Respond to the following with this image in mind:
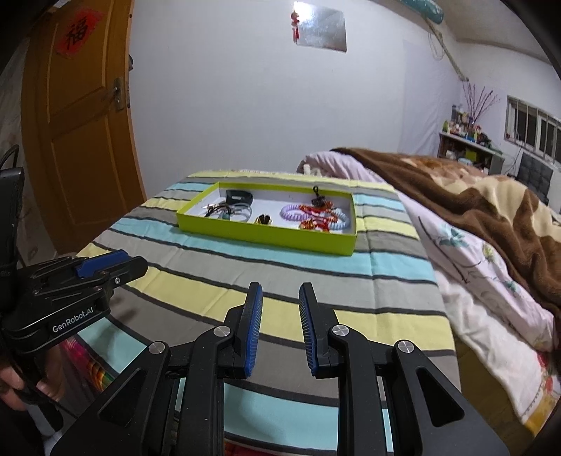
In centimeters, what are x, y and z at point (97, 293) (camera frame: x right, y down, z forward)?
(-11.0, 3.5, 9.3)

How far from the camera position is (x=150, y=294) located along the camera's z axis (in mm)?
221

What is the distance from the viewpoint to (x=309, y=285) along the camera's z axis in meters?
0.115

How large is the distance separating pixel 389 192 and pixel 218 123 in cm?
116.2

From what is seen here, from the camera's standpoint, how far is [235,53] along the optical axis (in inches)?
38.29

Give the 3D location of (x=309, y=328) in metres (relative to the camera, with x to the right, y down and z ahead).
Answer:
(0.013, 0.038, 0.083)

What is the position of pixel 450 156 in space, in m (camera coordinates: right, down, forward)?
(1.821, -0.837, 1.644)

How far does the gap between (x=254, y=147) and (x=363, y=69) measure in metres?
1.067

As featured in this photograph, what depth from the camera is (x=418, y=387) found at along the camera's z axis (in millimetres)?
44

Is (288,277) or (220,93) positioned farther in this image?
(220,93)

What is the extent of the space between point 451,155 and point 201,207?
2485 millimetres

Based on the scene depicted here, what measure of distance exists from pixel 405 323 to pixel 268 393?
0.492 feet

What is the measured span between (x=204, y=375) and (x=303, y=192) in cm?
38.2

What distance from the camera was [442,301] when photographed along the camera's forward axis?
0.199 metres

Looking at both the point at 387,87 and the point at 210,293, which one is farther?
the point at 387,87

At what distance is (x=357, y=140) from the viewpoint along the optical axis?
4.952 feet

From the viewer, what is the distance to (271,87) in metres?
1.158

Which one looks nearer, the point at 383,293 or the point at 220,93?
the point at 383,293

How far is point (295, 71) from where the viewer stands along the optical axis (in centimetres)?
112.4

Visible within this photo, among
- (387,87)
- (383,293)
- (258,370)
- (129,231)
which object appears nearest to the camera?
(258,370)

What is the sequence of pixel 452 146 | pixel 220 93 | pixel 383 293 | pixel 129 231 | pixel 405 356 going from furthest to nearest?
pixel 452 146, pixel 220 93, pixel 129 231, pixel 383 293, pixel 405 356

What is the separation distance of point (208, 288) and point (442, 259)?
478 millimetres

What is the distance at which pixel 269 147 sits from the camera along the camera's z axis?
4.552 ft
